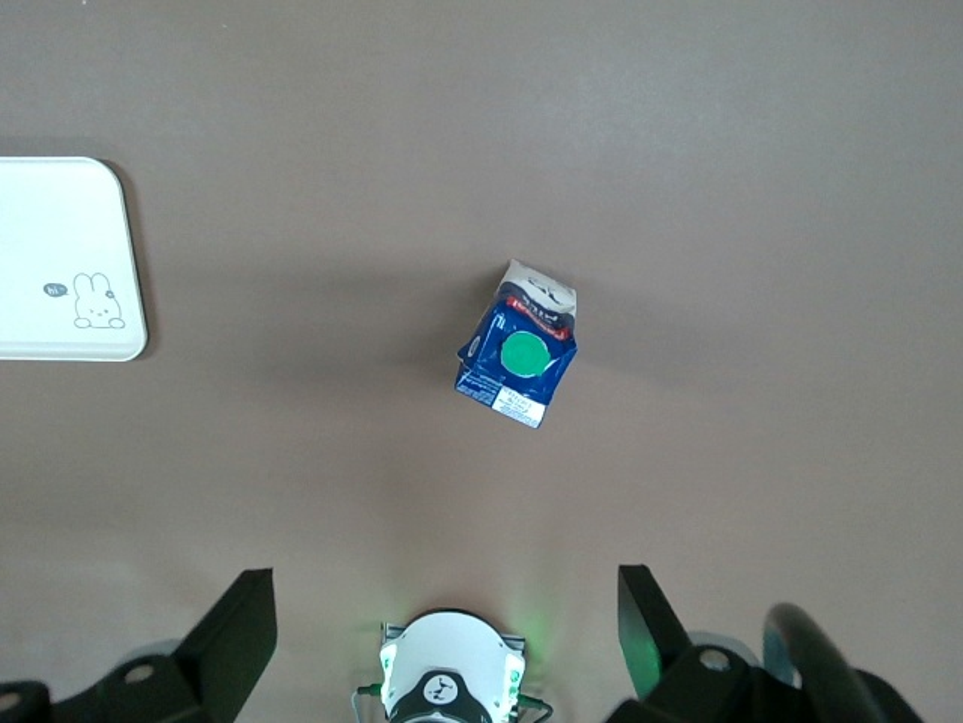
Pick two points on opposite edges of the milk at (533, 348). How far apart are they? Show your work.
Physical span: about 7.2 cm
Opposite edges: (480, 322), (566, 365)
Span in the image = sqrt((566 - 480)^2 + (365 - 322)^2) = 96 px
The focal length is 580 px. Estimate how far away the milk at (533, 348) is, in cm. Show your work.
Depth = focal length * physical span / span in the image = 580 * 7.2 / 96 = 43.5 cm
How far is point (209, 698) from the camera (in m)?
0.115
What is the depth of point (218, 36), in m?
0.560
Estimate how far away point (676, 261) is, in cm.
59.4
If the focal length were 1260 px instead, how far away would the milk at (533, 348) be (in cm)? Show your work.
Depth = focal length * physical span / span in the image = 1260 * 7.2 / 96 = 94.5 cm
